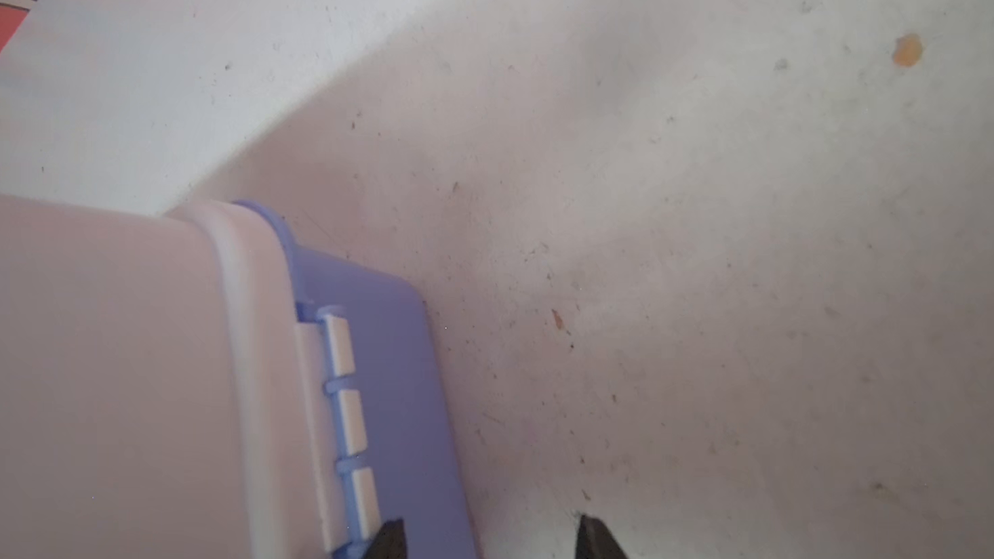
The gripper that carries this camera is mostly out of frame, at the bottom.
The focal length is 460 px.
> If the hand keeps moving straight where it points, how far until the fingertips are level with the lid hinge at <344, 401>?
I'd say 2.3 cm.
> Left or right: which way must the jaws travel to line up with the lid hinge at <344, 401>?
That's left.
